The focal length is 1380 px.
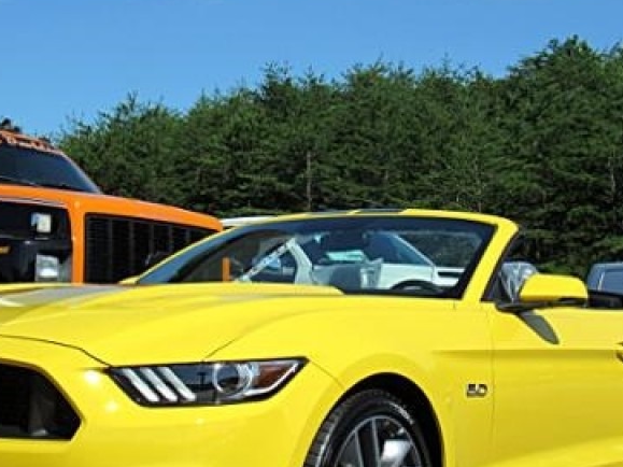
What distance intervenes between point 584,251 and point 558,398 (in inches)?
1324

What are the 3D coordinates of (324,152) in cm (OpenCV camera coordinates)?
(42, -264, 4502)

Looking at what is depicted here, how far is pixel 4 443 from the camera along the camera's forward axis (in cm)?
393

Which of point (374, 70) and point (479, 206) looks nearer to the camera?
point (479, 206)

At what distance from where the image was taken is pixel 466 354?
4870 millimetres

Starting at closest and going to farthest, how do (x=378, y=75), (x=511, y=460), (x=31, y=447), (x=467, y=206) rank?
1. (x=31, y=447)
2. (x=511, y=460)
3. (x=467, y=206)
4. (x=378, y=75)

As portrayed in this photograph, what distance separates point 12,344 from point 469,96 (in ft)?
147

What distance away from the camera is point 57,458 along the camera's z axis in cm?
386

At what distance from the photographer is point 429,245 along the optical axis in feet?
18.5

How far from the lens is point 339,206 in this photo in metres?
44.0

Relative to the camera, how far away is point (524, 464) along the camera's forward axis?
5.16 m

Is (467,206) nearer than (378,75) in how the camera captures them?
Yes

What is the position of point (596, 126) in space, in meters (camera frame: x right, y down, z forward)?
(7.93, -2.97, 38.64)

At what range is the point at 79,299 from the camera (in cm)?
462

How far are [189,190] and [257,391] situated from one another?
4528 cm

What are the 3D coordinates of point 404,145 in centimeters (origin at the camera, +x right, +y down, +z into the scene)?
(292, -277, 4371)

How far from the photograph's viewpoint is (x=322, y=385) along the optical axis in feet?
13.7

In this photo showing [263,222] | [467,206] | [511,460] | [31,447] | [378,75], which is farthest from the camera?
[378,75]

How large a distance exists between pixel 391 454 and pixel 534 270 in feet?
6.06

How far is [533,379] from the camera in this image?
522cm

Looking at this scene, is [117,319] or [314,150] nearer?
[117,319]

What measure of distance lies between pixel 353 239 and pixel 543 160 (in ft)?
116

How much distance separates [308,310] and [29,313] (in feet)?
2.94
